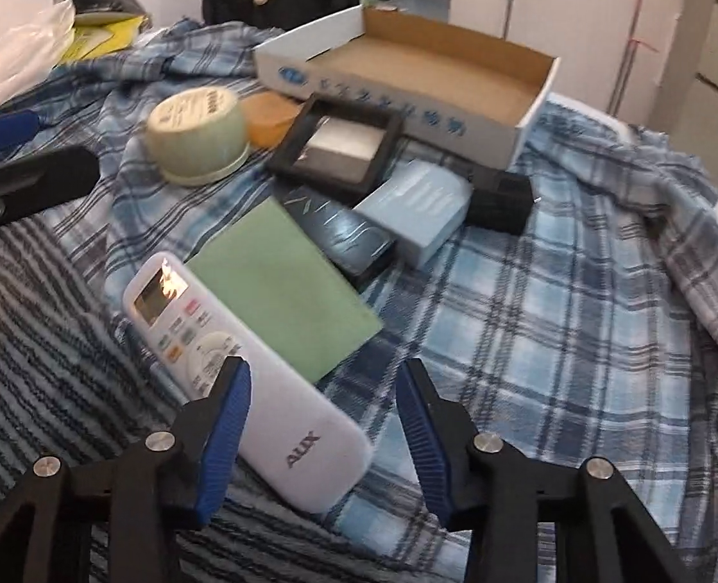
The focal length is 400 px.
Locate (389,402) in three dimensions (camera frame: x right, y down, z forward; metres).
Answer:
(0.014, 0.048, 0.167)

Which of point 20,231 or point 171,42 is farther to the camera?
point 171,42

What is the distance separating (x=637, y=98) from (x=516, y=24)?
0.574m

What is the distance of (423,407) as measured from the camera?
9.4 centimetres

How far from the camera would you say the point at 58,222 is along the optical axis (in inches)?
8.84

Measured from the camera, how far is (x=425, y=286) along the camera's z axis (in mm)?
205

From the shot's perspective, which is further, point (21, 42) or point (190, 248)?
point (21, 42)

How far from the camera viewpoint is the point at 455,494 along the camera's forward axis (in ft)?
0.220

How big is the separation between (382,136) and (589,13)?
4.912ft

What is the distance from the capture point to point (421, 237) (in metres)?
0.199

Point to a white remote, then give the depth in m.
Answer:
[283, 417], 0.141 m

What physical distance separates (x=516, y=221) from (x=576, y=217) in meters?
0.062

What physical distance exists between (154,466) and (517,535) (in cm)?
6.6

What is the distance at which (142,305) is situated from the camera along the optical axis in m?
0.170

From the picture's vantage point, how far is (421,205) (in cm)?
21.2

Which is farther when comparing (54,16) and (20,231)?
(54,16)

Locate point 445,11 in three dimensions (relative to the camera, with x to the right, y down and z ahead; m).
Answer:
(0.853, -2.477, 2.837)

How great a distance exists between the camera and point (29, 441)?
105 mm

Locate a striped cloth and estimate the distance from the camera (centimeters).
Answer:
(19, 351), 12.7 centimeters
